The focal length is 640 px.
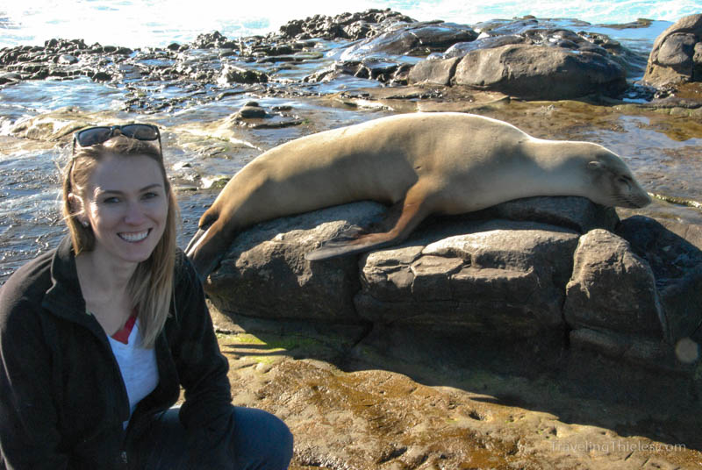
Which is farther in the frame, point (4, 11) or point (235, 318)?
point (4, 11)

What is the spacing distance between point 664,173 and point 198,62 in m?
14.1

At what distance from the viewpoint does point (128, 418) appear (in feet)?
7.00

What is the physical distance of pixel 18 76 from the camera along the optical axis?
16.4m

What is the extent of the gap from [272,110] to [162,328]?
879 cm

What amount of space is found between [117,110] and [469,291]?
9.69 metres

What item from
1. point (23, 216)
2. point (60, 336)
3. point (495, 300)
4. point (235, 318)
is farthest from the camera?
point (23, 216)

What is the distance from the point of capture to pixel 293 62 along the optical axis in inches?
689

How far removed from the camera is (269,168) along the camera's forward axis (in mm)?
5000

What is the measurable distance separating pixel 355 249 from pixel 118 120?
307 inches

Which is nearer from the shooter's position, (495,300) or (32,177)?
(495,300)

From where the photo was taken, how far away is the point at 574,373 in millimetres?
3539

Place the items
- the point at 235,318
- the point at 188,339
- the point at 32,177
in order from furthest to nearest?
the point at 32,177, the point at 235,318, the point at 188,339

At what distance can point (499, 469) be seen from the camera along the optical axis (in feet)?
9.02

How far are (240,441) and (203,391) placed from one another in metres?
0.23

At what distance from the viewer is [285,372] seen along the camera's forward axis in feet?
12.2

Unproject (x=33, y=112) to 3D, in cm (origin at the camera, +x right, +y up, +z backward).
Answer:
(-576, 222, -1163)

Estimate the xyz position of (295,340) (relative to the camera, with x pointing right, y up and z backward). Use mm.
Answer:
(-368, -698, -4234)

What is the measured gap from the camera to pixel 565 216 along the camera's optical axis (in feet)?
13.6

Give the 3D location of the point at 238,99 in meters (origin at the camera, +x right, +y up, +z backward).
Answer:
(-2.15, 2.59, -12.25)

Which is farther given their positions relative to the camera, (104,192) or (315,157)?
(315,157)

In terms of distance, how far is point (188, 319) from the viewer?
2.29 meters

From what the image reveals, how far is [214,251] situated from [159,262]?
2.60 m
